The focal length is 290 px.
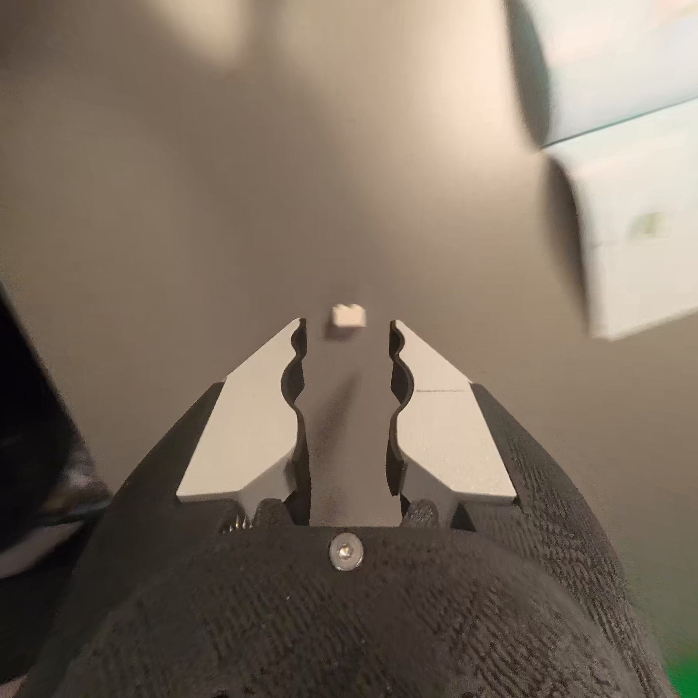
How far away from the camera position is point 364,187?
16.9cm

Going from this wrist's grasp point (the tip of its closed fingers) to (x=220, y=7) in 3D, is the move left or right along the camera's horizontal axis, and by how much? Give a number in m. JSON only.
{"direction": "left", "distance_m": 0.069}

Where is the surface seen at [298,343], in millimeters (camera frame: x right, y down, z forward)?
(-20, -2, 115)

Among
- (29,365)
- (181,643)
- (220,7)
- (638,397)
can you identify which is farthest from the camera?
(29,365)

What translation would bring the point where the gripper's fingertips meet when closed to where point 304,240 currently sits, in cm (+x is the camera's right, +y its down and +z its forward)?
(-2.6, -5.0, 1.7)

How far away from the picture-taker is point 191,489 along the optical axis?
0.06 metres

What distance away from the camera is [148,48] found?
0.16 meters

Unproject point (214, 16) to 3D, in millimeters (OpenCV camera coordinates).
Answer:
(-73, -181, 159)

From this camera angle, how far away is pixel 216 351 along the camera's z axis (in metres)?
0.17

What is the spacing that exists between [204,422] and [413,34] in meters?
0.23

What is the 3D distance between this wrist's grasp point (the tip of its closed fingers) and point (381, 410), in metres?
0.06

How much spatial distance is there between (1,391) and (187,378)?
0.16 meters

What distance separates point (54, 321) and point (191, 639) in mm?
202

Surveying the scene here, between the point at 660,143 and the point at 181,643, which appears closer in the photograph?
the point at 181,643

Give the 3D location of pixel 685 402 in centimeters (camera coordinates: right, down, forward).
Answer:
(21.3, 3.4, 18.5)

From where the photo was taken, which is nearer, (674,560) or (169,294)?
(169,294)

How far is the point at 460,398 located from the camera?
0.09m

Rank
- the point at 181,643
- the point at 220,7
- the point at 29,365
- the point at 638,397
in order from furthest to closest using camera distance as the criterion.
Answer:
1. the point at 29,365
2. the point at 638,397
3. the point at 220,7
4. the point at 181,643

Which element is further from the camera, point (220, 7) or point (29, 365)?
point (29, 365)

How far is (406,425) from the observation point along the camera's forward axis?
0.08 meters

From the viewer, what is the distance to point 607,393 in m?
0.18

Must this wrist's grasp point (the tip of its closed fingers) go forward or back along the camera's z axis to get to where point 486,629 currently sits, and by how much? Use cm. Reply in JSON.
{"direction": "back", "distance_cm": 11.1}

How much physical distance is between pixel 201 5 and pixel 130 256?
0.461ft

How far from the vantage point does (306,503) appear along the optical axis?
0.18 metres

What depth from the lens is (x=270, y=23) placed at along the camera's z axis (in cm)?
16.1

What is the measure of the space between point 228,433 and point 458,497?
58 mm

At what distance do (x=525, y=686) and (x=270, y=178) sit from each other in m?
0.20
